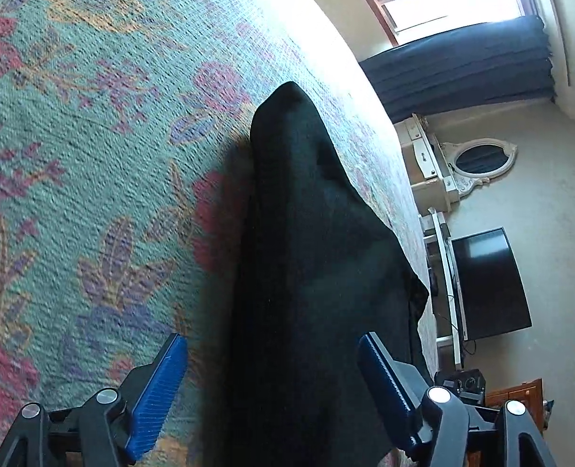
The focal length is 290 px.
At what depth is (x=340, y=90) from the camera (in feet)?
1.844

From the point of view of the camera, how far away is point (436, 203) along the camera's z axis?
228.4 centimetres

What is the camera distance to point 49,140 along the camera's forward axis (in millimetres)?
80

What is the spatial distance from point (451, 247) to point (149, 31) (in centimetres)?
227.1

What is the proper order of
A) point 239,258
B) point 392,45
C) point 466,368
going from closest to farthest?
point 239,258
point 466,368
point 392,45

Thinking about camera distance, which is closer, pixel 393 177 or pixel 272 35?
pixel 272 35

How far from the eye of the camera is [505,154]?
225.4 cm

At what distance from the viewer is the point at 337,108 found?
471 mm

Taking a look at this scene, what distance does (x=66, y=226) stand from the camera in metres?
0.082

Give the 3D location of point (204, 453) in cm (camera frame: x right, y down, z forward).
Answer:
(-3.7, 9.8, 9.9)

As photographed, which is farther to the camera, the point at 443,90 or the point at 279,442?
the point at 443,90

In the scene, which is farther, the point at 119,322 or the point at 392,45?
the point at 392,45

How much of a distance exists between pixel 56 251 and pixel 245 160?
0.441ft

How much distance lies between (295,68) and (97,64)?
0.305m

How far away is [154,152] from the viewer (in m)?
0.125

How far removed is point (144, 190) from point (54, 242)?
0.048 meters

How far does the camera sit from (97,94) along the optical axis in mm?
102

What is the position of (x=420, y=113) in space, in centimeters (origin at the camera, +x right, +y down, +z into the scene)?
(150.6, -138.3, 285.5)

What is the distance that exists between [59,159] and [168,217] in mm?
57

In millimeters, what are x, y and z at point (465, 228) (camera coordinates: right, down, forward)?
(1532, -76, 2160)

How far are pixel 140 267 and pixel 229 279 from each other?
5.2 cm

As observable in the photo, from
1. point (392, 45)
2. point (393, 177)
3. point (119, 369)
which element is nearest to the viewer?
point (119, 369)

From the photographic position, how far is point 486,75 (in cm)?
239.2
